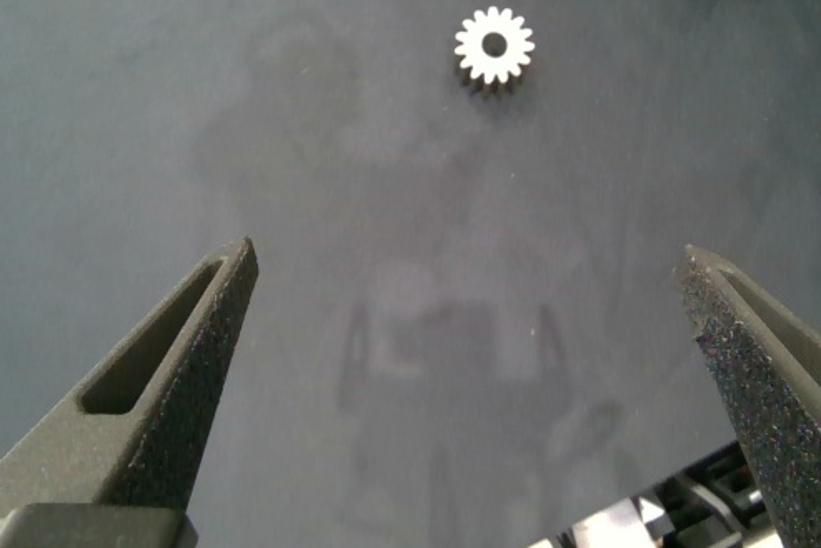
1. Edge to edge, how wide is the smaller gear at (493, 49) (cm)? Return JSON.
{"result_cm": 4.2}
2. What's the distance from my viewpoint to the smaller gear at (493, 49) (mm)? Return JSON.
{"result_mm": 310}
